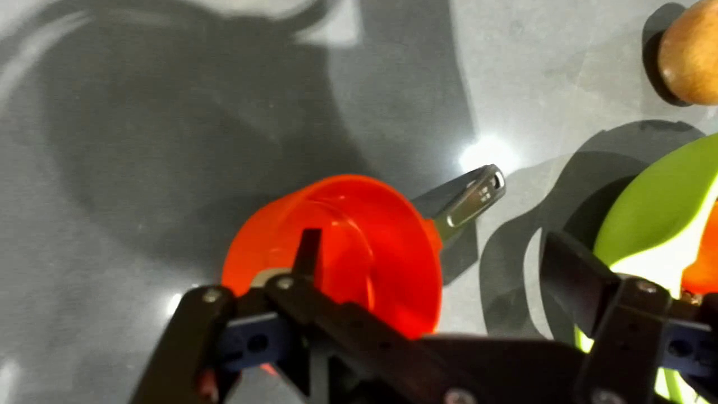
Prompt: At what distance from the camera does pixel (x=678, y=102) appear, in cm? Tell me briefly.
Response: Around 28.9cm.

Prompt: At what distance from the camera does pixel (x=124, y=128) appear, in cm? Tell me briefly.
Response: Around 19.2cm.

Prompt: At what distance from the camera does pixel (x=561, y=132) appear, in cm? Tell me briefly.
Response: Around 26.0cm.

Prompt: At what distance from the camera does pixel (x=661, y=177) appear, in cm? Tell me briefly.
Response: Around 20.6cm.

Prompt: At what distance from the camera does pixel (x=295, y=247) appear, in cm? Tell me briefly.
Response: Around 20.6cm.

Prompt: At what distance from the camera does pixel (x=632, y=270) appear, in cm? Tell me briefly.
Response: Around 16.5cm.

